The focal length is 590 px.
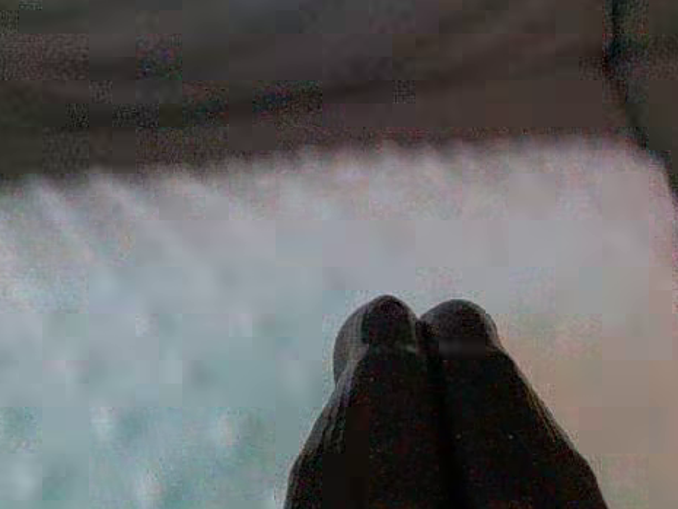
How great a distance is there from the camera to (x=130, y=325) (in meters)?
0.14

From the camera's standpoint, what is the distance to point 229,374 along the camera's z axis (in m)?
0.13

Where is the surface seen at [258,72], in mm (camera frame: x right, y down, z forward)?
(-49, -112, 372)

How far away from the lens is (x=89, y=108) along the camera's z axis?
1.290 feet

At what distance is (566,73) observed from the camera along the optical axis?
1.186ft

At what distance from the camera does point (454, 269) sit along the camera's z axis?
5.84 inches

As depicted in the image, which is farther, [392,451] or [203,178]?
[203,178]

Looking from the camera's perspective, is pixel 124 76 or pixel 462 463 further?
pixel 124 76

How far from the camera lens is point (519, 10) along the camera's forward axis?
0.36 meters

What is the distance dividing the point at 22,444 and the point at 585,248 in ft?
0.46

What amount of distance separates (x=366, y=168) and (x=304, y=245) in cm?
4.3

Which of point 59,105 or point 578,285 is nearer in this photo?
point 578,285

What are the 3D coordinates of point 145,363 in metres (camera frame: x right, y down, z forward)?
(-0.044, 0.025, 0.134)

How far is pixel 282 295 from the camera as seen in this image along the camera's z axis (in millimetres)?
145

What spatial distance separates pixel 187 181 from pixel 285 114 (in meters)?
0.18

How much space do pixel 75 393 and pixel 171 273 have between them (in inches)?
1.50

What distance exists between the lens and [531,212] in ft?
0.54
